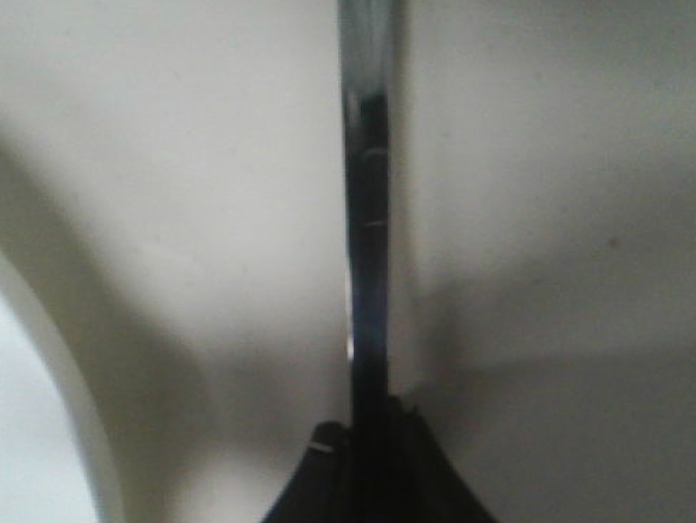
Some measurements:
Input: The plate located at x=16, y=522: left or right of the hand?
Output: Left.
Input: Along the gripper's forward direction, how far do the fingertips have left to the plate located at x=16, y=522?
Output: Approx. 0.8 cm.
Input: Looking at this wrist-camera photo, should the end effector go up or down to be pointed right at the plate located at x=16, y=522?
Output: Down.
